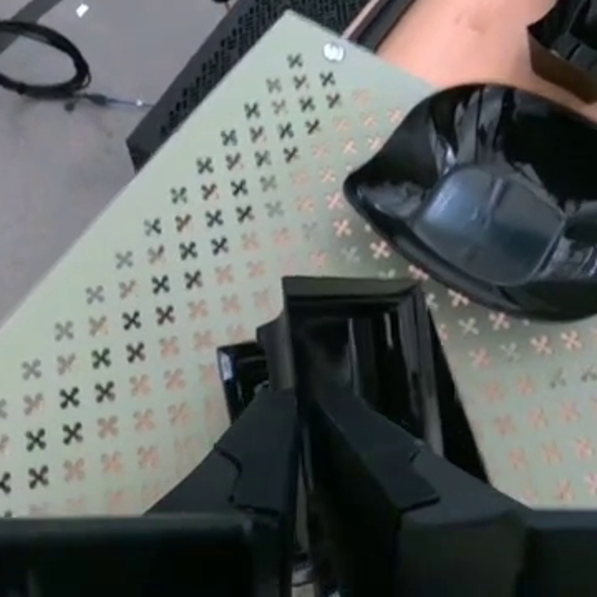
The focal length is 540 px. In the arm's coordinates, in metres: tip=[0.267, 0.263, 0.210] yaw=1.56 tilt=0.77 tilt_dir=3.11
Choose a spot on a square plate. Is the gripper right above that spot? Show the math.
Square plate: pixel (350, 355)
Going straight down, the gripper lands at: (276, 448)
Error right in the image ≈ 0.013 m
Error up in the image ≈ 0.012 m
Image right, in the arm's axes = (cos(yaw), sin(yaw)) = (cos(1.56), sin(1.56)) = (0.011, 1.000)
Image up, in the arm's axes = (-sin(yaw), cos(yaw)) = (-1.000, 0.011)
Move = error right × image right + error up × image up = 0.013 × (0.011, 1.000) + 0.012 × (-1.000, 0.011) = (-0.012, 0.013) m
Target = tip + move = (0.267, 0.263) + (-0.012, 0.013) = (0.255, 0.276) m
Distance to move = √((-0.012)² + 0.013²) = 0.018 m
Lined up (within 0.02 m)? 0.018 < 0.02, so yes
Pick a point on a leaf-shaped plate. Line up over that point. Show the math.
Leaf-shaped plate: pixel (524, 199)
Going straight down, the gripper lands at: (276, 448)
Error right in the image ≈ 0.082 m
Error up in the image ≈ 0.076 m
Image right, in the arm's axes = (cos(yaw), sin(yaw)) = (cos(1.56), sin(1.56)) = (0.011, 1.000)
Image up, in the arm's axes = (-sin(yaw), cos(yaw)) = (-1.000, 0.011)
Move = error right × image right + error up × image up = 0.082 × (0.011, 1.000) + 0.076 × (-1.000, 0.011) = (-0.075, 0.083) m
Target = tip + move = (0.267, 0.263) + (-0.075, 0.083) = (0.192, 0.346) m
Distance to move = √((-0.075)² + 0.083²) = 0.112 m
Lined up already (within 0.02 m)? 0.112 ≥ 0.02, so no
